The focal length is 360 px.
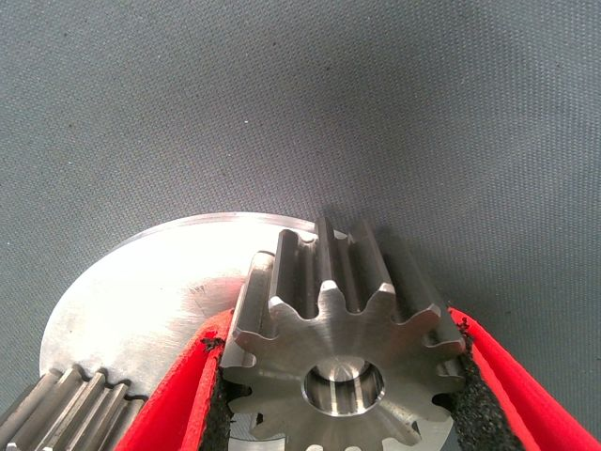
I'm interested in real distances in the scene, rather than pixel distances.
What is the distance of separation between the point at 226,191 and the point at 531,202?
0.080 m

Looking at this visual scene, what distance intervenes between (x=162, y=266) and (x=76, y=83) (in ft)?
0.158

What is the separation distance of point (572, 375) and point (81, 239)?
0.159m

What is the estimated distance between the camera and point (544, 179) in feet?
0.301

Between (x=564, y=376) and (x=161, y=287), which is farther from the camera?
(x=564, y=376)

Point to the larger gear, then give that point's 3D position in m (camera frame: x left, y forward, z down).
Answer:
(348,329), at (-0.008, 0.067, 0.020)

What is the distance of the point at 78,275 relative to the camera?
104 mm

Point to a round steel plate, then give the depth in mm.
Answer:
(141,282), 97 mm

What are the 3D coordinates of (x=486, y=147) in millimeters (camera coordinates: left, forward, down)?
(-45, 88, -18)

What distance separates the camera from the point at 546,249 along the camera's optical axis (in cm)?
10.0

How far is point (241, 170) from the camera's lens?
0.299 feet

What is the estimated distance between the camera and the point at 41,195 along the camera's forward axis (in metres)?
0.094

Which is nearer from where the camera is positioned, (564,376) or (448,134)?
(448,134)

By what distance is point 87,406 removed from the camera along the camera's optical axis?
10.2cm

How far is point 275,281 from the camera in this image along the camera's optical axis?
72 millimetres

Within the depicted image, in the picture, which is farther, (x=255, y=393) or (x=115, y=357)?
(x=115, y=357)

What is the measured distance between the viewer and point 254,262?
92mm

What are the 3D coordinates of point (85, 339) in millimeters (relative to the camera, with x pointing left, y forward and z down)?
(65, 105, 35)

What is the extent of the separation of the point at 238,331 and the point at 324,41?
0.063 meters
